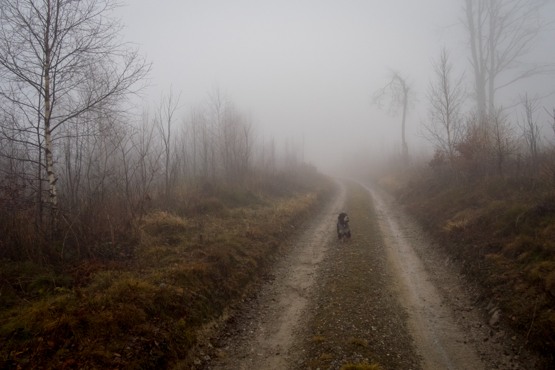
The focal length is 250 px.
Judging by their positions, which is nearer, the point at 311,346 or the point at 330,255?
the point at 311,346

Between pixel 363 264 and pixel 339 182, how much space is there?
2483 centimetres

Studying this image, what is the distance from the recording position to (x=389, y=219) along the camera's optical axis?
12.0m

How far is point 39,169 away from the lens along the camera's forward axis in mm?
5570

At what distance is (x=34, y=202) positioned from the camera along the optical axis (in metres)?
5.29

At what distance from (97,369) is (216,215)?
691 cm

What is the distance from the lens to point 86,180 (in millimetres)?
12672

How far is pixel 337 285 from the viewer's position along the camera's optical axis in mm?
5871

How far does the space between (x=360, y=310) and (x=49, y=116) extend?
26.0 feet

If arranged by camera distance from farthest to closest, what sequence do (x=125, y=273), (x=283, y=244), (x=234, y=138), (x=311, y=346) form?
1. (x=234, y=138)
2. (x=283, y=244)
3. (x=125, y=273)
4. (x=311, y=346)

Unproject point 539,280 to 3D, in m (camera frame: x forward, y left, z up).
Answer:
(4.28, -4.50, -1.64)

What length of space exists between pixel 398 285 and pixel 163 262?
5527 millimetres

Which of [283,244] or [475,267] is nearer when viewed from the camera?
[475,267]

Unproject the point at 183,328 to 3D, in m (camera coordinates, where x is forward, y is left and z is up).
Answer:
(4.10, 1.54, -2.37)

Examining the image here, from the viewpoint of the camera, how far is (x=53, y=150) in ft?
31.6

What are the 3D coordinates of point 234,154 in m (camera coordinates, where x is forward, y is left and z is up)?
(16.64, 2.87, 2.02)

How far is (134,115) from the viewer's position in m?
7.95

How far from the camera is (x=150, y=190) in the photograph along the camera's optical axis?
36.6ft

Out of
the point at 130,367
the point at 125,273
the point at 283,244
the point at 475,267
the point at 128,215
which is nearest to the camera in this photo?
the point at 130,367

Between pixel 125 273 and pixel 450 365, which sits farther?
pixel 125 273

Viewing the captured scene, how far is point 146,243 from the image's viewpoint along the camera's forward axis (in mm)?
6414

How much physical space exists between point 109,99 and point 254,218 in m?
6.34

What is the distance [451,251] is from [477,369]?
4.32m
